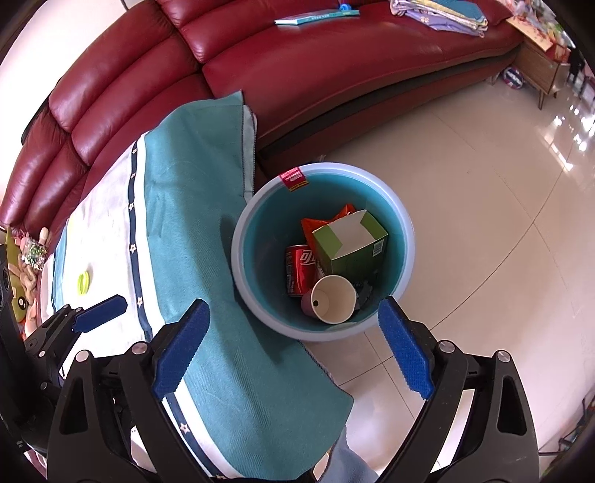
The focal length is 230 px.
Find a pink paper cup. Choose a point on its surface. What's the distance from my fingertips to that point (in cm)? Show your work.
Where the fingertips would meet: pixel (296, 302), depth ~ 12.9 cm
Pink paper cup: pixel (332, 299), depth ~ 33.3 cm
Forward = object depth - fingertip depth = 33.3 - 12.9 = 20.4 cm
Right of the fingertips ~ 5.6 cm
Down from the fingertips ~ 5.4 cm
Distance = sqrt(forward**2 + right**2 + down**2) = sqrt(20.4**2 + 5.6**2 + 5.4**2) = 21.8 cm
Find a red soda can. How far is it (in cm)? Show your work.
Position in the image: (298, 269)
Edges: (286, 271), (316, 270)
Apparent size = sqrt((316 - 286)**2 + (271 - 270)**2) = 30 px
Physical size ~ 5.8 cm
Depth = focal length * physical size / apparent size = 230 * 5.8 / 30 = 44.5 cm
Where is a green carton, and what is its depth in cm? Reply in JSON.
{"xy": [350, 245], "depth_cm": 31.7}
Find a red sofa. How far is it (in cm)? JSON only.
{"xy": [298, 67], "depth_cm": 45.9}
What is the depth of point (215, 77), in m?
0.564
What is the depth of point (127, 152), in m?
0.421
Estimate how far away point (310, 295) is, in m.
0.322
